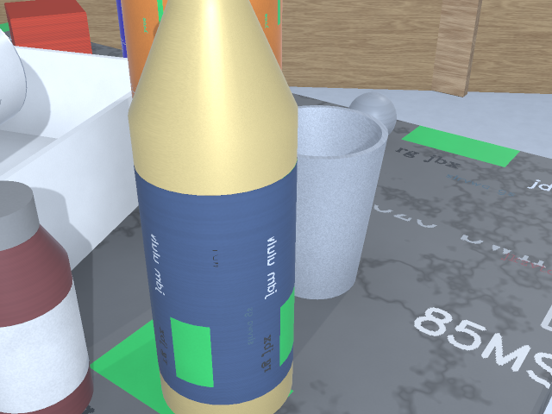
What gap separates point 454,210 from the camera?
42.0cm

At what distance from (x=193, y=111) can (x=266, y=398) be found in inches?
5.10

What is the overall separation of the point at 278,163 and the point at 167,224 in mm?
44

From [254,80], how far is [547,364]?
0.201 meters

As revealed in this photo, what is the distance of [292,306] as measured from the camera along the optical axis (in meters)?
0.260

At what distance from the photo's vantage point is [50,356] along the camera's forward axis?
246 mm

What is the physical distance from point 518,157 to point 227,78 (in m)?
0.358

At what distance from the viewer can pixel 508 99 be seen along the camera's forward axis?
2.755 meters

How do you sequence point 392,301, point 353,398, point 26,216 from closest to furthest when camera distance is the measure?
point 26,216
point 353,398
point 392,301

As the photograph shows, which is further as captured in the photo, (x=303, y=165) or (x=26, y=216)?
(x=303, y=165)

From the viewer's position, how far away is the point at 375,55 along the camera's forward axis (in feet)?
9.155

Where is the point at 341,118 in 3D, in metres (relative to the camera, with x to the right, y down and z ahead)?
(0.036, -0.048, 0.340)

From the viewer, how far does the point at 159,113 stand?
201 millimetres

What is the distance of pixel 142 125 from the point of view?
8.09 inches

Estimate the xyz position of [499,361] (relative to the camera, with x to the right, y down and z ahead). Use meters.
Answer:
(0.106, 0.073, 0.299)

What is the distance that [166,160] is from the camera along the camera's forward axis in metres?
0.204

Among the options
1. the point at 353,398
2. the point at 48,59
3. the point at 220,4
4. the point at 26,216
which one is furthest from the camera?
the point at 48,59

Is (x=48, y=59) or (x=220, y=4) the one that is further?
(x=48, y=59)

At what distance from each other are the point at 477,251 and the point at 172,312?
0.213 meters

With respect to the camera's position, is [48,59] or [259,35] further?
[48,59]

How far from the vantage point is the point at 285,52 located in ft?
9.233

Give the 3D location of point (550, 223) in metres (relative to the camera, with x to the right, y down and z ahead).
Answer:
(0.177, 0.011, 0.406)

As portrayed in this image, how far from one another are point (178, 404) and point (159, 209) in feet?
0.313
